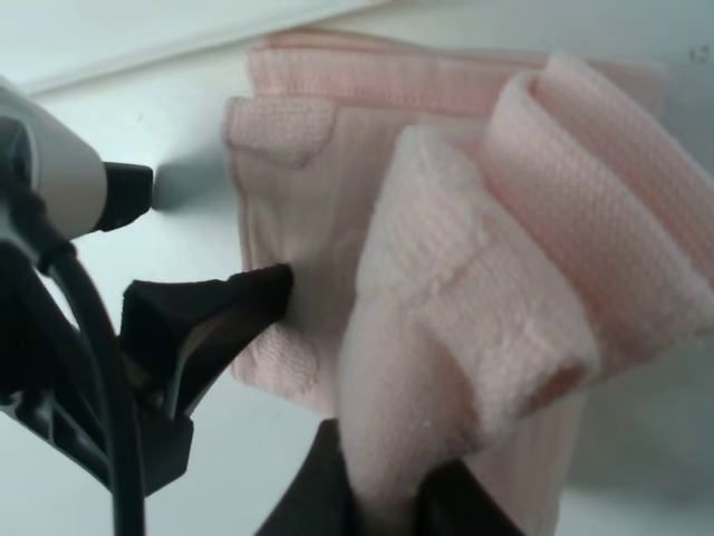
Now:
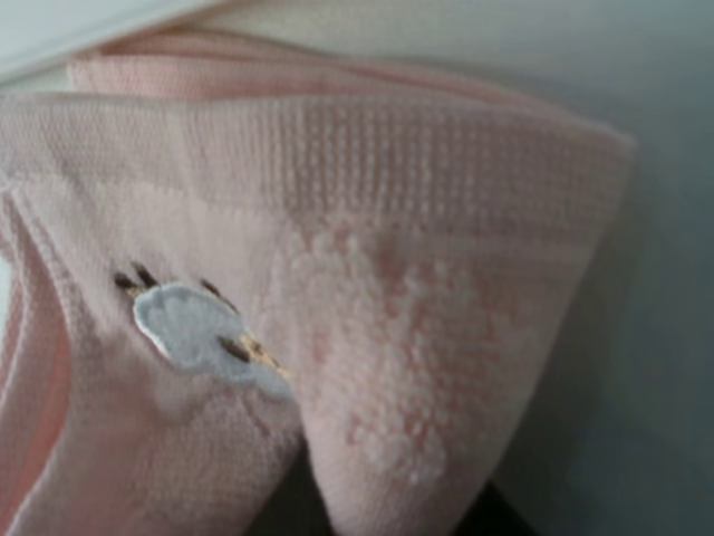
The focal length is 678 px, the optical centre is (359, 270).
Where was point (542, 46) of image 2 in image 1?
[523, 38]
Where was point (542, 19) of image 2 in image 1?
[523, 24]
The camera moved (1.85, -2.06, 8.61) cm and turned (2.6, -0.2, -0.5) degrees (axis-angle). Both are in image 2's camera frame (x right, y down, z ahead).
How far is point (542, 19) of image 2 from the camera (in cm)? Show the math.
In image 1: (523, 24)
Lens distortion: small
Without the rotation = (523, 24) rotated by (-2.6, 0.2, 0.5) degrees = (525, 60)
Parallax in y = 60 - 19 = 41 px
Pixels from centre = 60 - 270 = -210 px
Depth = (focal length * move down - pixels from centre * move ahead) / parallax = (678 * (-2.06) - (-210) * 8.61) / 41 = (-1396.68 - (-1808.1)) / 41 = 411.42 / 41 = 10.0 cm
